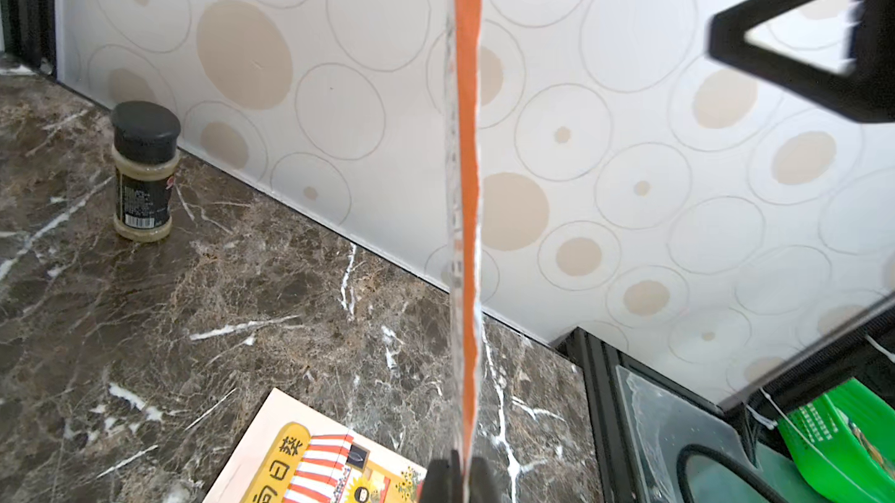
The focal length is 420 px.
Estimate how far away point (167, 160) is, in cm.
31.3
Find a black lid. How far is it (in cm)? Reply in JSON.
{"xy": [146, 125], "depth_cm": 29.4}
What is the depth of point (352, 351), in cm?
38.2
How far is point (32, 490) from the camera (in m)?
0.22
